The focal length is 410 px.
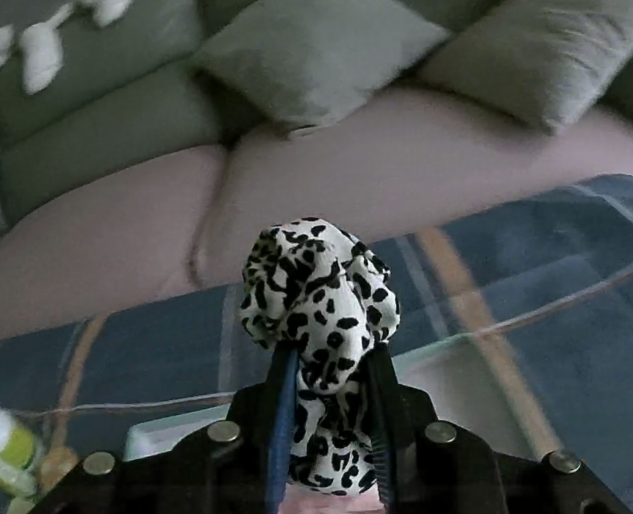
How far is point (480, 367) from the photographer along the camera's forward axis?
0.282 m

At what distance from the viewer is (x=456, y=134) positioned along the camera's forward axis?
572 mm

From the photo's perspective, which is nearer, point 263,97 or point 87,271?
point 87,271

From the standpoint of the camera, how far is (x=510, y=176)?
0.477m

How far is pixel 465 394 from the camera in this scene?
280 millimetres

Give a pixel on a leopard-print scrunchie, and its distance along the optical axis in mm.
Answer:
[318, 309], 111 mm

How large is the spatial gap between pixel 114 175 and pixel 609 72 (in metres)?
1.038

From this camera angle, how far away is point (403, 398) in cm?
8.9

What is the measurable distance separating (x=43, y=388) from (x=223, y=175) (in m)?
0.561

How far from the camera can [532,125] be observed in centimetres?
50.6

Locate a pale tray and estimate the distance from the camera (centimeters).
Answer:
(158, 435), 31.0 centimeters

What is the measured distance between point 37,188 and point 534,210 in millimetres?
1162

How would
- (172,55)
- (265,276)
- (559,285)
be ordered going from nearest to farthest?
(265,276)
(559,285)
(172,55)

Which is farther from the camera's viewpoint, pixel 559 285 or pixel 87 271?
pixel 87 271

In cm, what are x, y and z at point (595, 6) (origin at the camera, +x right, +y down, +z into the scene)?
(44.2, -39.6, 45.1)

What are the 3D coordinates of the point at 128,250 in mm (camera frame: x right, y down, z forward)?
(-303, -9, 618)

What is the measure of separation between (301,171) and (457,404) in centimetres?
43.6

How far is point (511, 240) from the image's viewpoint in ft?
1.268

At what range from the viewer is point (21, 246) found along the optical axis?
2.567 feet
